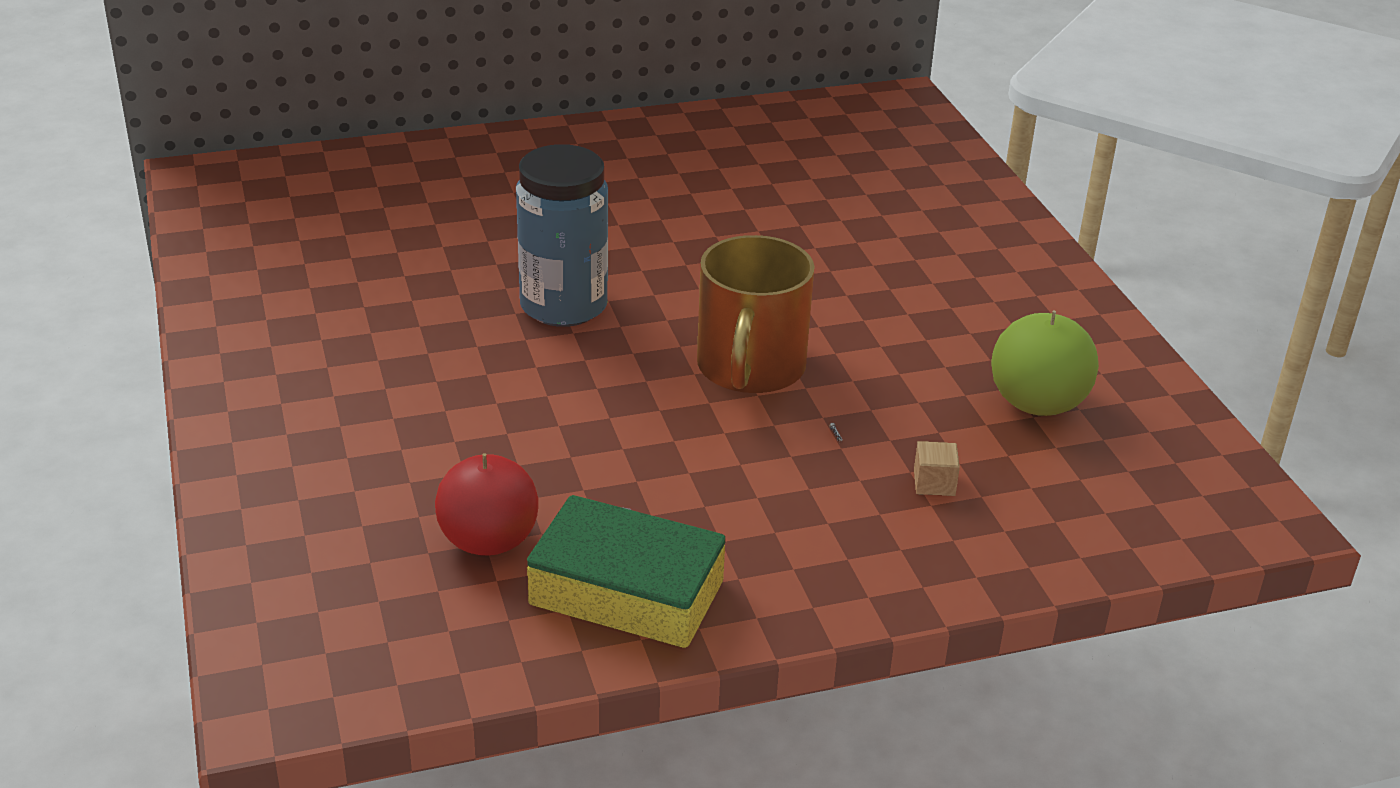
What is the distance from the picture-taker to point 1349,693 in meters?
1.905

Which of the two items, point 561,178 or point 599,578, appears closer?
point 599,578

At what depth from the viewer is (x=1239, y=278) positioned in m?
2.602

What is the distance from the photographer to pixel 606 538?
1034 mm

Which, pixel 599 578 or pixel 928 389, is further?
pixel 928 389

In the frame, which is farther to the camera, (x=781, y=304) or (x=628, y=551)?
(x=781, y=304)

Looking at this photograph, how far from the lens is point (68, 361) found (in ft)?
7.645

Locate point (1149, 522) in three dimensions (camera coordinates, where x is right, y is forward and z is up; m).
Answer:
(0.291, 1.121, -0.083)

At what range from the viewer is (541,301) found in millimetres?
1266

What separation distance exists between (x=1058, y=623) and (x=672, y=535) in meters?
0.242

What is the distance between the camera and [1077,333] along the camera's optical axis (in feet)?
3.879

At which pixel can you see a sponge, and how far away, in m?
(626, 570), 1.012 m

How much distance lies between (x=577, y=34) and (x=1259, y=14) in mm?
1118

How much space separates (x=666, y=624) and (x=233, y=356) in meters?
0.422

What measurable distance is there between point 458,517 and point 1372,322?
73.28 inches

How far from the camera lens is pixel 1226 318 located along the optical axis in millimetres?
2511

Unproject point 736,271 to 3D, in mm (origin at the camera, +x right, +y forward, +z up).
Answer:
(26, 1250, 88)

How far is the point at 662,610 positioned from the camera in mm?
1001

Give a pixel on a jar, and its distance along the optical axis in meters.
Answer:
(562,235), 1.229 meters
